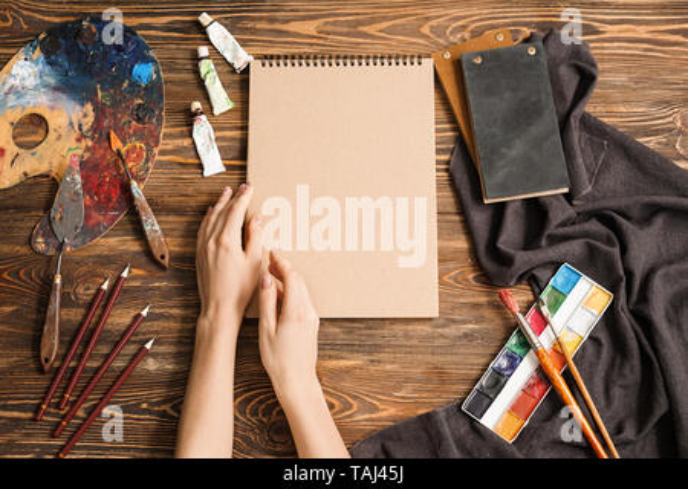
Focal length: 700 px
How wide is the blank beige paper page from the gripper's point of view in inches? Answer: 8.5
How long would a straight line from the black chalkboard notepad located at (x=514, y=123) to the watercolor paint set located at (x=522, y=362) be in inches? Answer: 10.5
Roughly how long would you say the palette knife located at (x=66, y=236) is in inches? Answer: 9.8
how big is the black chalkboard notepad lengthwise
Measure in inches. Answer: 6.7
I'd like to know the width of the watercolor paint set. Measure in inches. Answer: 2.6
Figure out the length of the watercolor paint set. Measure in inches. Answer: 7.7
